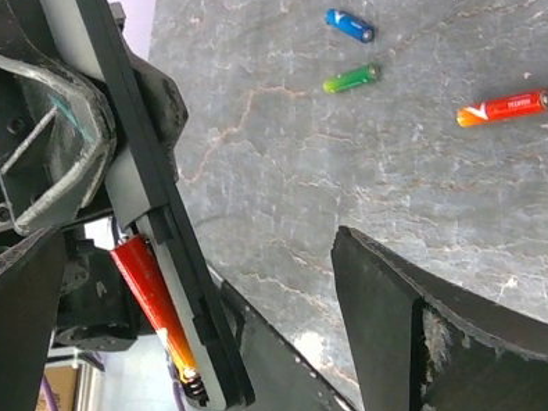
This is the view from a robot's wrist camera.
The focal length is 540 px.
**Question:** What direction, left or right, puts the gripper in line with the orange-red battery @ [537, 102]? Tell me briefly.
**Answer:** The orange-red battery @ [537, 102]? right.

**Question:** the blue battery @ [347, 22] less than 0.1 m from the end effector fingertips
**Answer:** Nope.

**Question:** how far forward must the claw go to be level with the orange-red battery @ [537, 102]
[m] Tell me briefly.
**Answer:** 0.09 m more.

